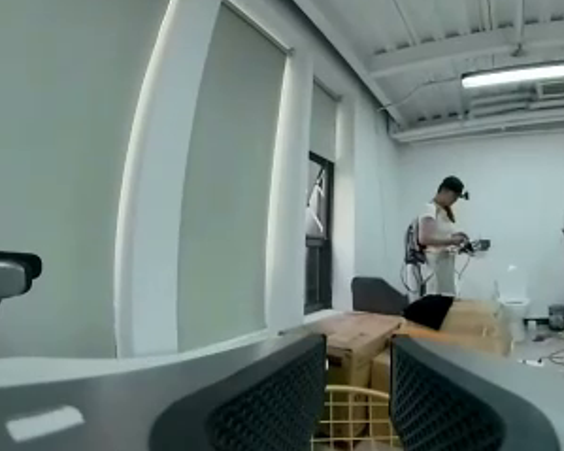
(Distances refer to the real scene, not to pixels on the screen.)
**Quick check: how far is the point at (136,66) from the point at (255,99)? No need to be exact. Reply in plain English.**
approx 0.8 m

**Quick check: how far is the point at (315,150) from the point at (521,16)? No need to be exact. Reply in plain English.**
approx 2.0 m

**Quick check: how far is the point at (234,100) from the point at (246,4)? No need to be exact. Reply in plain English.**
approx 0.7 m

**Can you tell me whether the point at (136,66) or the point at (234,100) is closer to the camera? Reply in plain English.**
The point at (136,66) is nearer.

